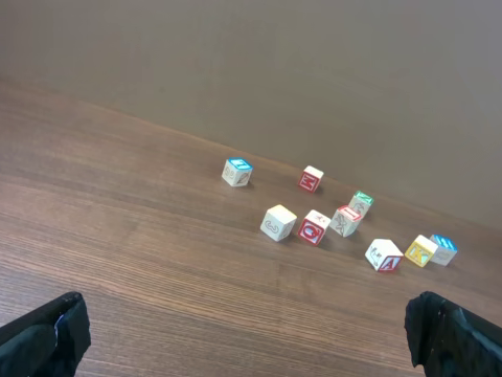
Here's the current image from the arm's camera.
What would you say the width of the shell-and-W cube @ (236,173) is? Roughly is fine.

The width across the shell-and-W cube @ (236,173) works out to 0.04 m.

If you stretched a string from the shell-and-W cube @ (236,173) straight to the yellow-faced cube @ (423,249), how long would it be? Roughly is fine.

The 3D distance between the shell-and-W cube @ (236,173) and the yellow-faced cube @ (423,249) comes to 0.28 m.

